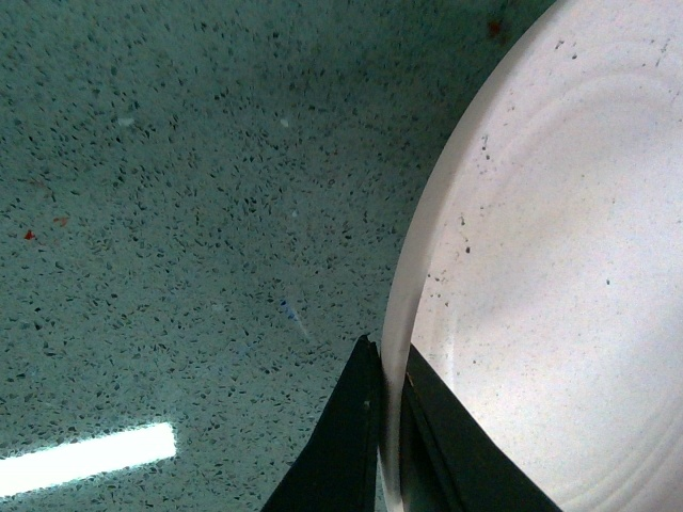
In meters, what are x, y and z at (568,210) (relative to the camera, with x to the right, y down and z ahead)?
(0.069, -0.016, 0.128)

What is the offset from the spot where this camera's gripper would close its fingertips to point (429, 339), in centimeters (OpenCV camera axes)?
(1.5, 0.0, 1.3)

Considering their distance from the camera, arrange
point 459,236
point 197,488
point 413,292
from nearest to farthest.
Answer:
point 413,292 → point 459,236 → point 197,488

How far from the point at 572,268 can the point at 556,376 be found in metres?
0.037

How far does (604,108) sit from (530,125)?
0.031 m

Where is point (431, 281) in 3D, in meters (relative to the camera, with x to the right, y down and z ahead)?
(0.024, 0.005, 0.112)

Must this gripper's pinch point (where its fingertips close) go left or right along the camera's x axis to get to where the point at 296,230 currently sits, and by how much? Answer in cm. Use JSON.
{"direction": "left", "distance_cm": 2.9}

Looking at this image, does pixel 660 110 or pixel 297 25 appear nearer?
pixel 660 110

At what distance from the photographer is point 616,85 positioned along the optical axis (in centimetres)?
12.1

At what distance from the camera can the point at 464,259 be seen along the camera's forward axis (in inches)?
4.54

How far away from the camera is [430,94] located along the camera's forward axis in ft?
0.651

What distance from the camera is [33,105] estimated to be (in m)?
0.163

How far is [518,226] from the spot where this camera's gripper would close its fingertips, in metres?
0.056

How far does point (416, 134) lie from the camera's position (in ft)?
0.653

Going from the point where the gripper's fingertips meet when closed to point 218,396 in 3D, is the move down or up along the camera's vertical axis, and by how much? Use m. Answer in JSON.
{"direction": "down", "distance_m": 0.040}

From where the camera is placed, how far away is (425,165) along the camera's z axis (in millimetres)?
202

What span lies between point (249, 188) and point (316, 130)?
3.9 centimetres

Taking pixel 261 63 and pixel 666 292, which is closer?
pixel 666 292

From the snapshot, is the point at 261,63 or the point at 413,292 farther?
the point at 261,63

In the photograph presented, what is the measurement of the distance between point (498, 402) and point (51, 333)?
0.175 m

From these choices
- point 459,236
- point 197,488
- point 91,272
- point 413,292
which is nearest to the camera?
point 413,292

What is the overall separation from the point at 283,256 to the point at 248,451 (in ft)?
0.310

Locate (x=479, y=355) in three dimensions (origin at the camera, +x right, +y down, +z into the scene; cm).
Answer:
(4.1, 2.7, 12.5)

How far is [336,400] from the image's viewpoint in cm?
7.7

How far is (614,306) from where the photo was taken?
14.5 cm

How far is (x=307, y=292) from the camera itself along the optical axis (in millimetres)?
197

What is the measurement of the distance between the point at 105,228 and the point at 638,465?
0.771 ft
